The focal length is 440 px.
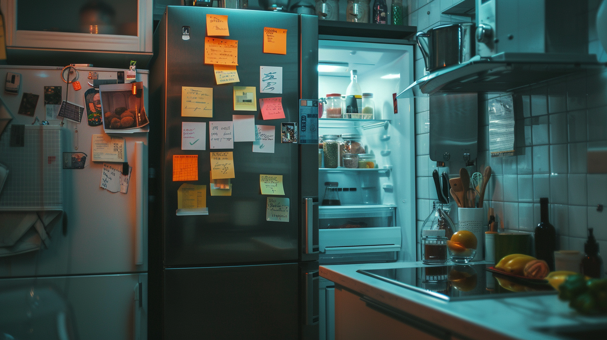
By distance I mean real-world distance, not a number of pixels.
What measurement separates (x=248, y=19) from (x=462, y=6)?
3.20 ft

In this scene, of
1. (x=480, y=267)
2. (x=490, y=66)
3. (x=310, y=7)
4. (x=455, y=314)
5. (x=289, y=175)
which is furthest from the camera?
(x=310, y=7)

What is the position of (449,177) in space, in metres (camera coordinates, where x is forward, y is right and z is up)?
(2.13, 0.71, -0.04)

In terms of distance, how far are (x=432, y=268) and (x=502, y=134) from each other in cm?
65

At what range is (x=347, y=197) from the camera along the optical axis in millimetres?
2629

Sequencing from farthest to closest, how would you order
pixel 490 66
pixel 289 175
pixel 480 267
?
pixel 289 175 > pixel 480 267 > pixel 490 66

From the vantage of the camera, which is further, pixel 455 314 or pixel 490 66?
pixel 490 66

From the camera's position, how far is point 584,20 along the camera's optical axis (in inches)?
53.8

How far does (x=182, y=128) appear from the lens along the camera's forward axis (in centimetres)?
188

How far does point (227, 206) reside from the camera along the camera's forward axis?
1.90 m

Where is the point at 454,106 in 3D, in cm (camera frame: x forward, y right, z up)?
(200, 69, 29)

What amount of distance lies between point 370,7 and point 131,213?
178cm

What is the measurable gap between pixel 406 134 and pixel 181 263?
138 centimetres

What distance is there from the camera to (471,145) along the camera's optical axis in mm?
1936

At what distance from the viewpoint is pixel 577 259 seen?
129 cm

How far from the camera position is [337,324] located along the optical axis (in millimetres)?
1554

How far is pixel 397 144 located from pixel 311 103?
71 centimetres

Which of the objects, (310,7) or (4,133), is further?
(310,7)

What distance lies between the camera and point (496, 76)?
1.46m

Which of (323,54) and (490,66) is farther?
(323,54)

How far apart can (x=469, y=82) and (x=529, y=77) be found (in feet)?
0.70

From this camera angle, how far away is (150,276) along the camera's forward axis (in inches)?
89.0

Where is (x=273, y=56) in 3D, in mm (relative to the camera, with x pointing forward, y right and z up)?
(1987, -136, 520)
